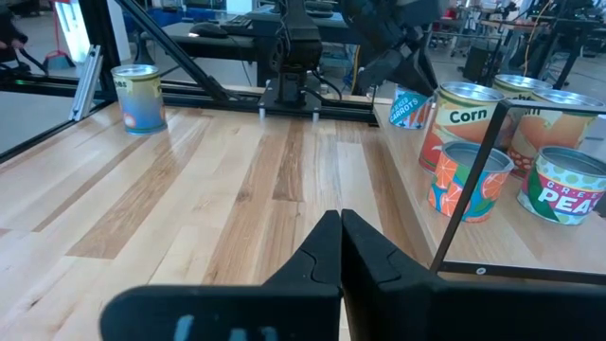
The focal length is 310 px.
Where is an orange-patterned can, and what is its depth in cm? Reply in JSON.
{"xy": [466, 104], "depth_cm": 34.1}
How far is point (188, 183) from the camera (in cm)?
41.1
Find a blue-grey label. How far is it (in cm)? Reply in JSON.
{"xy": [409, 102], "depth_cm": 49.3}
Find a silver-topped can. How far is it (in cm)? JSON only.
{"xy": [135, 77], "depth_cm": 47.3}
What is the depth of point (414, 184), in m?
0.366
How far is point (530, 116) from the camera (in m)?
0.381
